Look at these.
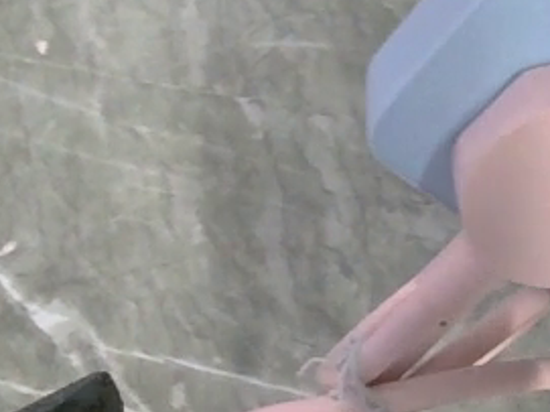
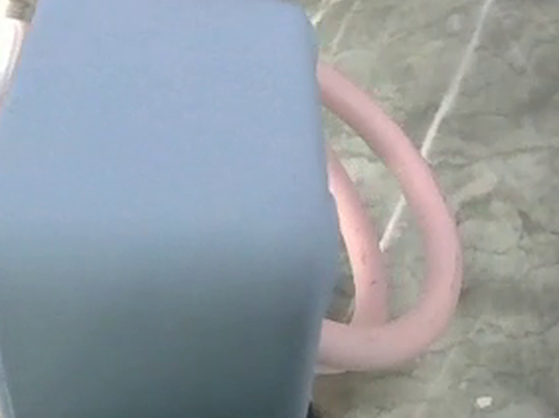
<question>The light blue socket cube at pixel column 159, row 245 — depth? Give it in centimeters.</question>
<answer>6.1 cm</answer>
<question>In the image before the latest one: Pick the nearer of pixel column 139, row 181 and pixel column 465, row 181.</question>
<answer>pixel column 465, row 181</answer>
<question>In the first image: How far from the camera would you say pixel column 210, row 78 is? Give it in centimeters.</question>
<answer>33.7 cm</answer>
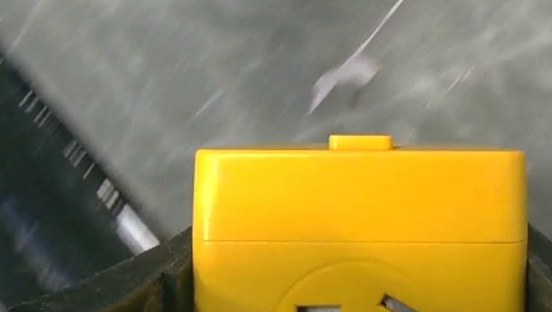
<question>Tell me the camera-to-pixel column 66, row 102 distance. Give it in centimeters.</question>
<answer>30.3 cm</answer>
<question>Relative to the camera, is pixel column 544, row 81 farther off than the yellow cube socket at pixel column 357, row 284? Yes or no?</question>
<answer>yes</answer>
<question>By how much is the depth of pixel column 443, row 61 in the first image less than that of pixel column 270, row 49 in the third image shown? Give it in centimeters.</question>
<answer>9.0 cm</answer>
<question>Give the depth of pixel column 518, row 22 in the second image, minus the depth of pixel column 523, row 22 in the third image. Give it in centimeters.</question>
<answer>5.7 cm</answer>
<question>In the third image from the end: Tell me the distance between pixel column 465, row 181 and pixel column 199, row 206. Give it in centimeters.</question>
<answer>19.8 cm</answer>
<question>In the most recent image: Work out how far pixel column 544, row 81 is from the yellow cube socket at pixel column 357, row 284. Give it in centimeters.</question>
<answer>12.4 cm</answer>
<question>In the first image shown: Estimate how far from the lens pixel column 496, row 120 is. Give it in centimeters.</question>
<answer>13.9 cm</answer>
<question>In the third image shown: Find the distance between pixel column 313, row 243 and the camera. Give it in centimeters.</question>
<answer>9.4 cm</answer>
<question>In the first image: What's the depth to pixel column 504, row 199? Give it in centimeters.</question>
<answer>13.7 cm</answer>
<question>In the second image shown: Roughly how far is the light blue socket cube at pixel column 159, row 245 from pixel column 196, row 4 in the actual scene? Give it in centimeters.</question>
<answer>3.0 cm</answer>
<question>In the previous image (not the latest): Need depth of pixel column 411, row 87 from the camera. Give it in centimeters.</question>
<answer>25.3 cm</answer>
